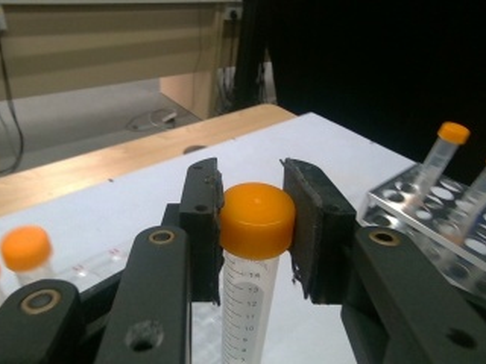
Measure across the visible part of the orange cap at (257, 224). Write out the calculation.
True span ≈ 2.3 cm
Edge pixels: (257, 184), (257, 260)
Apparent span = 260 − 184 = 76 px
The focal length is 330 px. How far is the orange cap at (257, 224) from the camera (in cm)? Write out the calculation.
Depth = focal length × true span ÷ apparent span = 330 × 2.3 ÷ 76 = 10.0 cm
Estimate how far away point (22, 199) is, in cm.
38.2
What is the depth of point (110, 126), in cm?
192.8
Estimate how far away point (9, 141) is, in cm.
162.8
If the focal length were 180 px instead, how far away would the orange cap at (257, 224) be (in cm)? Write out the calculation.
Depth = focal length × true span ÷ apparent span = 180 × 2.3 ÷ 76 = 5.4 cm
